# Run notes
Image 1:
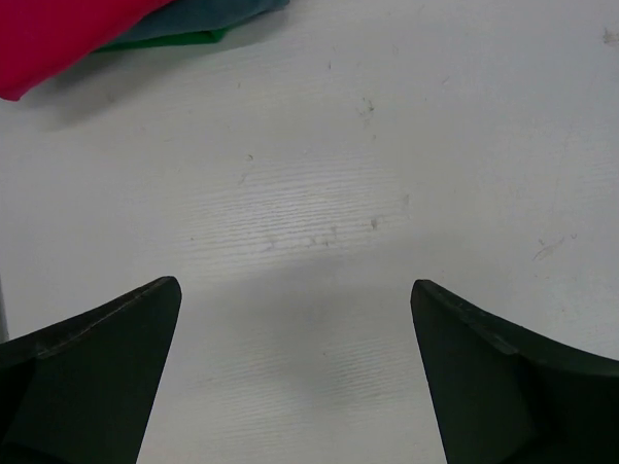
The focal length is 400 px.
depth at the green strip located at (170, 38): 288 millimeters
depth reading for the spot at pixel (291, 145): 295 millimeters
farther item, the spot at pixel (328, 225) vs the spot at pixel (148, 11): the spot at pixel (328, 225)
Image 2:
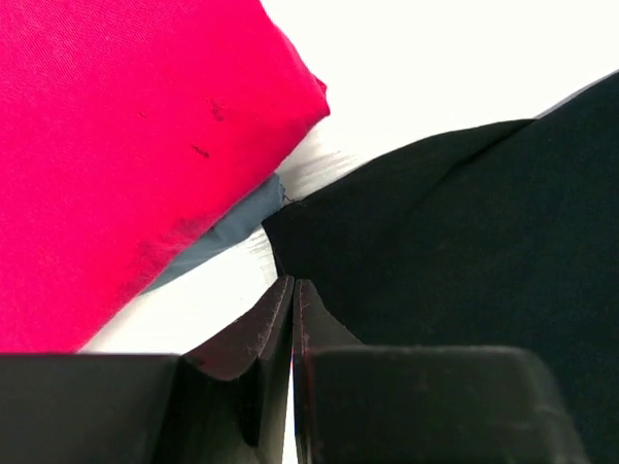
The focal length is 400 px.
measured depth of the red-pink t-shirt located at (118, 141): 123 millimeters
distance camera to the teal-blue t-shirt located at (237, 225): 163 millimeters
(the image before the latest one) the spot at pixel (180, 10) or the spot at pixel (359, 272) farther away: the spot at pixel (359, 272)
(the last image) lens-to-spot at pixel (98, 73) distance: 120 millimeters
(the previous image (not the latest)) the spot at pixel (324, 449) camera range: 287 millimeters
